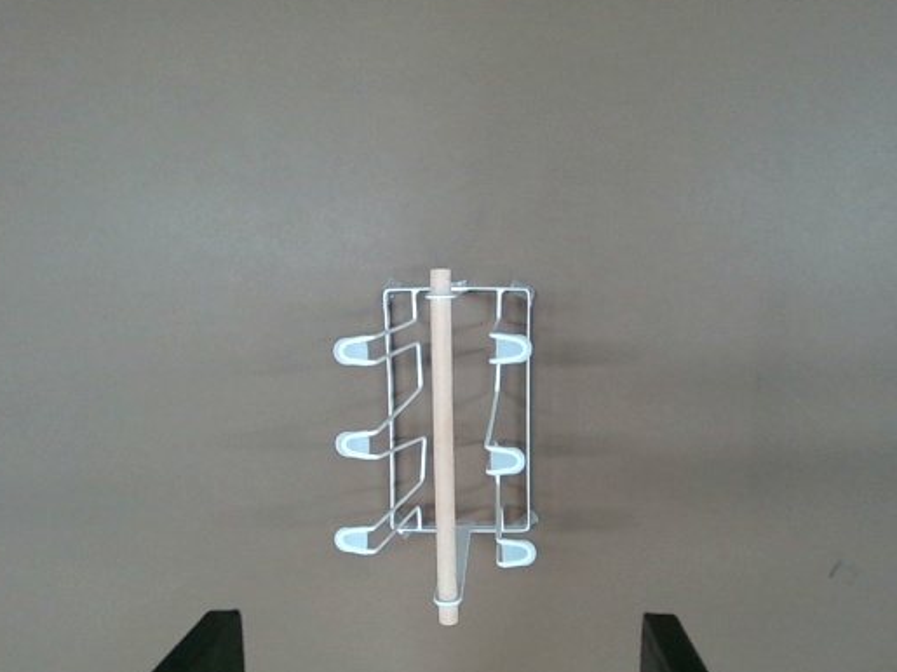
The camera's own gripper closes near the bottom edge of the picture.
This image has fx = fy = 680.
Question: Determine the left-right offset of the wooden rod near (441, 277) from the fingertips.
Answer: Left by 0.7 inches

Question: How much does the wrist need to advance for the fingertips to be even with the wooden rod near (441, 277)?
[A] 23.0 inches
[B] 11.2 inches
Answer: [B]

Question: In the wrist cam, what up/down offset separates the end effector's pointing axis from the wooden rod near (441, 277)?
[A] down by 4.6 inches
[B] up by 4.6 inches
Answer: [B]

